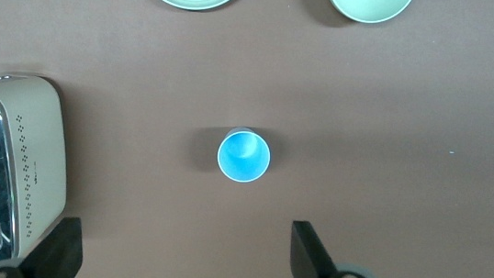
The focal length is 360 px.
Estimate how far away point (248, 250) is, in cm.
63.6
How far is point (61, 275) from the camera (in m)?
0.131
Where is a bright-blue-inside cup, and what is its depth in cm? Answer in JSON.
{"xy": [244, 152], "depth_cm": 59.6}
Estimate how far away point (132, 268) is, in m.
0.643
